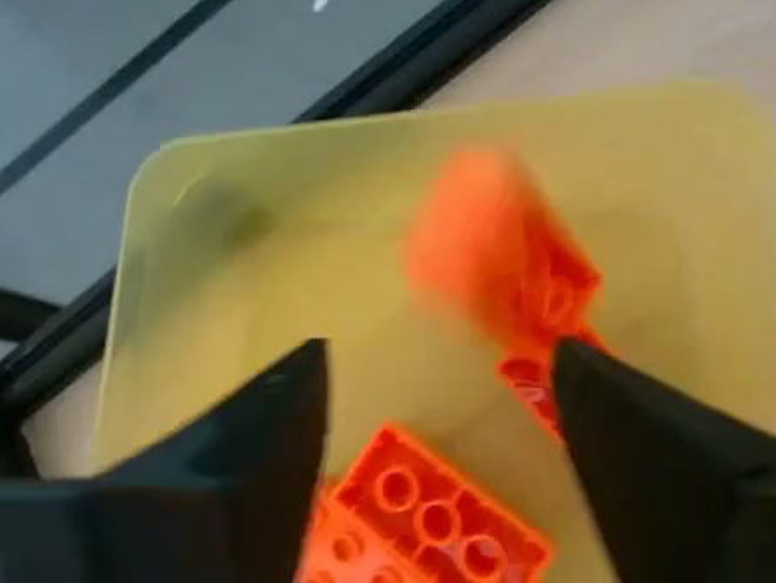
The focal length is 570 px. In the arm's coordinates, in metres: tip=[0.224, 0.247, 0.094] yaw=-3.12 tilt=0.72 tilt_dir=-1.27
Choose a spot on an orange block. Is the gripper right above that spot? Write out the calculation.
Orange block: pixel (461, 542)
Spot straight below the gripper: (483, 416)
Gap right in the image: about -0.006 m
Gap up in the image: about -0.037 m
Image right, in the arm's axes = (cos(yaw), sin(yaw)) = (cos(-3.12), sin(-3.12)) = (-1.000, -0.022)
Image up, in the arm's axes = (-sin(yaw), cos(yaw)) = (0.022, -1.000)
Move = gap right * image right + gap up * image up = -0.006 * (-1.000, -0.022) + (-0.037) * (0.022, -1.000) = (0.005, 0.037) m
Target = tip + move = (0.224, 0.247) + (0.005, 0.037) = (0.229, 0.284) m
Length of the move = sqrt(0.005^2 + 0.037^2) = 0.037 m
Lined up (within 0.02 m)? 0.037 >= 0.02, so no
